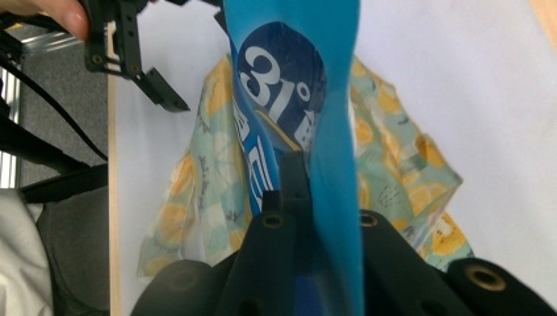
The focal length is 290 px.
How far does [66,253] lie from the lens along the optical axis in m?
0.420

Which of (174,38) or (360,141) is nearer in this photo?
(360,141)

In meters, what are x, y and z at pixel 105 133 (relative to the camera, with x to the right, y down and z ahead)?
(-0.658, -0.091, 1.085)

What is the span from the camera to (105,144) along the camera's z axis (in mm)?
1074

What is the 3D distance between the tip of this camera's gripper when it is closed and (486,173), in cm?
26.4

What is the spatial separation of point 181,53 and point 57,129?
107.0cm

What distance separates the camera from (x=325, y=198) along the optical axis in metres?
0.077

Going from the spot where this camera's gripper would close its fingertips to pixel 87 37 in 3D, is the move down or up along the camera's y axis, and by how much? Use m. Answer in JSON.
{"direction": "up", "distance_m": 0.091}

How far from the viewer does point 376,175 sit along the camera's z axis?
19.6 centimetres

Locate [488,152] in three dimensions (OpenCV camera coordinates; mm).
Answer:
(214, -6, 289)

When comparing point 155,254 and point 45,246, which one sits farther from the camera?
point 45,246

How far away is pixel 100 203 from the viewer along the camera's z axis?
1.482 ft

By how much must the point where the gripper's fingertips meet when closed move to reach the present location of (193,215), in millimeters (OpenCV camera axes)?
(-97, 54, 188)

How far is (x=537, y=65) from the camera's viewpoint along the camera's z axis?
0.305 metres

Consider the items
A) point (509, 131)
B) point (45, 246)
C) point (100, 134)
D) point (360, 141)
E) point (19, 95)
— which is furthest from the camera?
point (19, 95)

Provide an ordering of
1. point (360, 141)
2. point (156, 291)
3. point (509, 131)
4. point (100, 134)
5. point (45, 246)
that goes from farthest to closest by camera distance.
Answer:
point (100, 134) → point (45, 246) → point (509, 131) → point (360, 141) → point (156, 291)

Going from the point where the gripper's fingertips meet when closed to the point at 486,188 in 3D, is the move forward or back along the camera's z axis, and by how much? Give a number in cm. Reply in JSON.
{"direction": "forward", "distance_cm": 16.8}

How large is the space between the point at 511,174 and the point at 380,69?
17.0 centimetres

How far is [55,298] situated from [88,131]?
33.91 inches

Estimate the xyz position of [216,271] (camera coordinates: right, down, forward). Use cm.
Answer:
(-1.3, 2.5, 6.2)

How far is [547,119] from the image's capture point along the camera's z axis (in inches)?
11.43

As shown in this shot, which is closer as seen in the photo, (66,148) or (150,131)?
(150,131)

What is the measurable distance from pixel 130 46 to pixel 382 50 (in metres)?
0.264

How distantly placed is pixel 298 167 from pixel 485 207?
0.882ft

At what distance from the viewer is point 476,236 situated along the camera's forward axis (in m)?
0.271

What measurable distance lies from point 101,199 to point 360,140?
1.425 feet

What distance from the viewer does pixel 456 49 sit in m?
0.321
